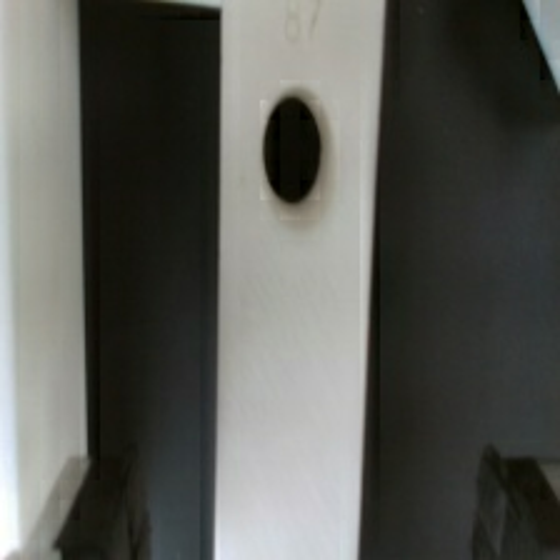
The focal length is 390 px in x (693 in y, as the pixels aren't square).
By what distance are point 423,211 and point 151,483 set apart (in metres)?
0.088

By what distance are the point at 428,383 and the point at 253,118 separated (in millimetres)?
70

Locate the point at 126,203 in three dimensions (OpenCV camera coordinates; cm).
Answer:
(-4.2, -1.1, 10.6)

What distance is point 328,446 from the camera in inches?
3.21

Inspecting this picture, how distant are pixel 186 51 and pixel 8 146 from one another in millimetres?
42

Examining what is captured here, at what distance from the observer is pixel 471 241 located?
0.110 m

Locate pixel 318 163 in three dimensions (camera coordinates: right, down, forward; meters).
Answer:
(0.009, -0.017, 0.104)

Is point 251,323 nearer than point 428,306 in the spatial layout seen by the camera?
Yes

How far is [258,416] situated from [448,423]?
63 mm

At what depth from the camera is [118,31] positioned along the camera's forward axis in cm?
10.1

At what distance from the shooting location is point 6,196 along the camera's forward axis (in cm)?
7.6

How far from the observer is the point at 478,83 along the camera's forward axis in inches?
4.16

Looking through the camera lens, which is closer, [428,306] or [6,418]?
[6,418]

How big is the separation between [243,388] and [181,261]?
3.7 centimetres

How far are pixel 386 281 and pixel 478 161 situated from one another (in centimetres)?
3.1

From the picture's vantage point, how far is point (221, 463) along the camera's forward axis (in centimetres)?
8.2

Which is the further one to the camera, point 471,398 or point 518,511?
point 471,398

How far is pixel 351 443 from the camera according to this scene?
8.2 cm

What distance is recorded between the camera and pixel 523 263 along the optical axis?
0.111 m

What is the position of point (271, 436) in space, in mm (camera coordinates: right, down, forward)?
(-3, 19, 81)

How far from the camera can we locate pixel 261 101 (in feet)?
0.247
